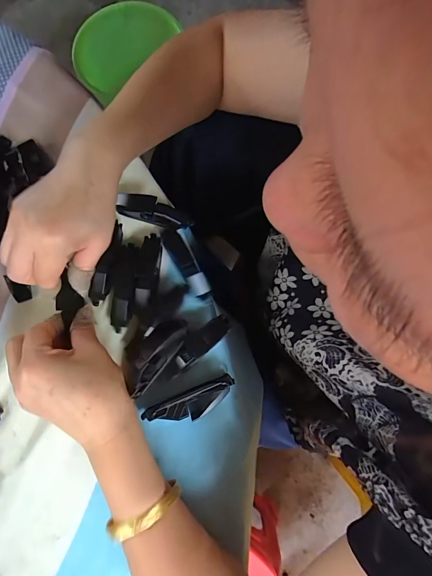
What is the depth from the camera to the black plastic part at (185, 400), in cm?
28.3
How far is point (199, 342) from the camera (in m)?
0.285
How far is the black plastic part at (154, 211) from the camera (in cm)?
31.9
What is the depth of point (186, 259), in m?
0.301
